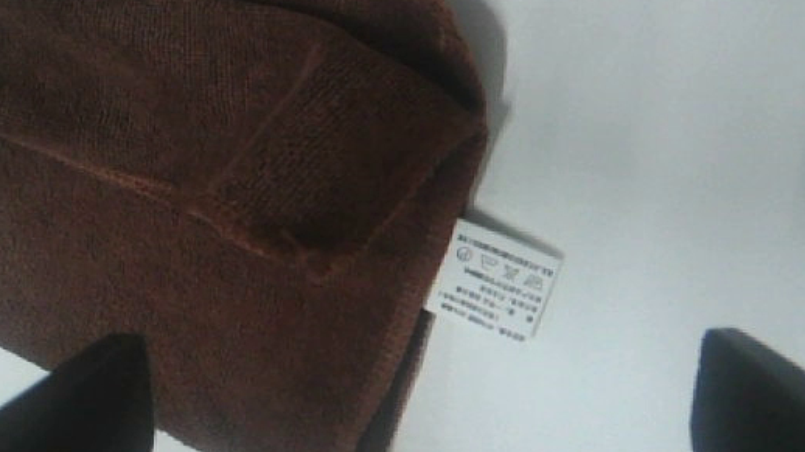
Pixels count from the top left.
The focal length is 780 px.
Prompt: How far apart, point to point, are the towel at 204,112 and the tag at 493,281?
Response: 3.4 inches.

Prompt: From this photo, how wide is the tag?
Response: 1.1 inches.

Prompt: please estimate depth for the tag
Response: 7.9 inches.

